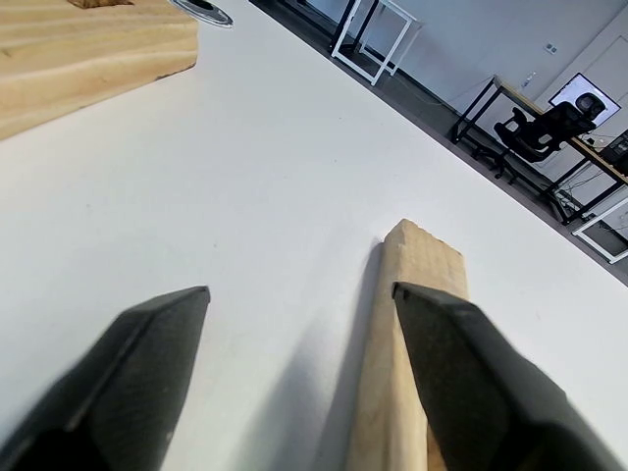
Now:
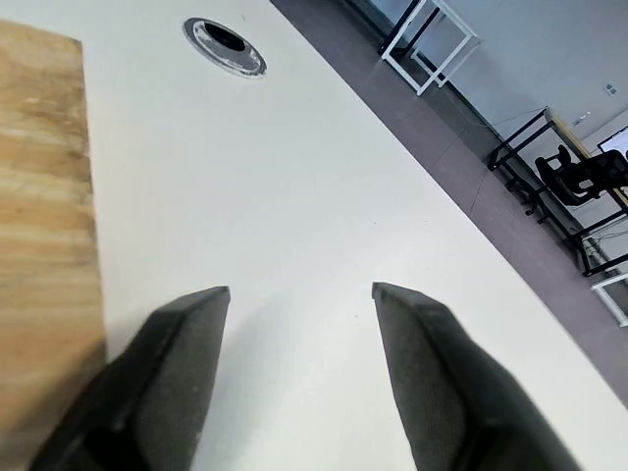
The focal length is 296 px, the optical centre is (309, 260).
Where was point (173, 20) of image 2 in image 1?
out of view
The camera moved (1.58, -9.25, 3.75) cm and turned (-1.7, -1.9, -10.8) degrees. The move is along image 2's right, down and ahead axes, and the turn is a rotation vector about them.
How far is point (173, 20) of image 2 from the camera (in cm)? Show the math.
In image 1: out of view, so can't triangulate
Estimated depth ≈ 23.1 cm
